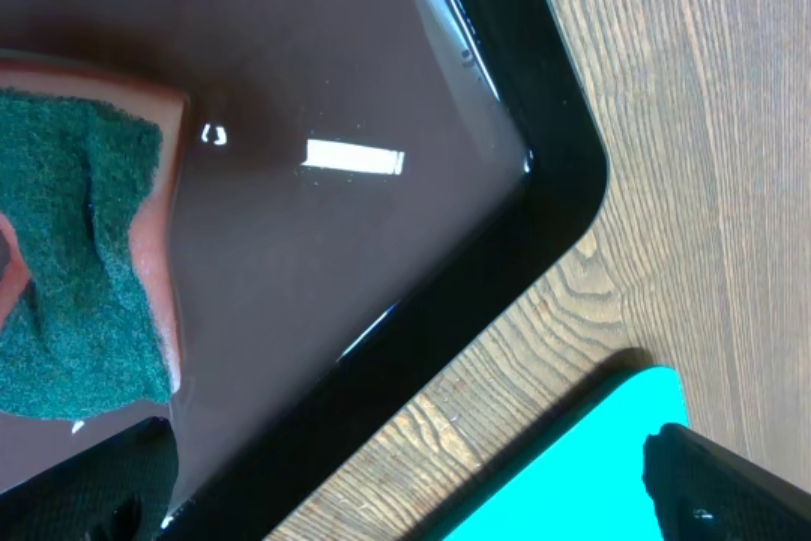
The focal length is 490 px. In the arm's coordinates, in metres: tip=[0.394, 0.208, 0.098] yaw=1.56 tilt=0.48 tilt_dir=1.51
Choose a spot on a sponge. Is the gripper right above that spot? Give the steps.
Sponge: at (53, 157)
Where the gripper would land: (282, 250)
Gap right in the image ≈ -0.053 m
Gap up in the image ≈ 0.045 m
Image right, in the arm's axes = (cos(yaw), sin(yaw)) = (cos(1.56), sin(1.56)) = (0.011, 1.000)
Image up, in the arm's axes = (-sin(yaw), cos(yaw)) = (-1.000, 0.011)
Move = gap right * image right + gap up * image up = -0.053 * (0.011, 1.000) + 0.045 * (-1.000, 0.011) = (-0.046, -0.053) m
Target = tip + move = (0.394, 0.208) + (-0.046, -0.053) = (0.348, 0.155) m
Length of the move = sqrt((-0.046)^2 + (-0.053)^2) = 0.070 m
Lined up (within 0.02 m)? 0.070 >= 0.02, so no
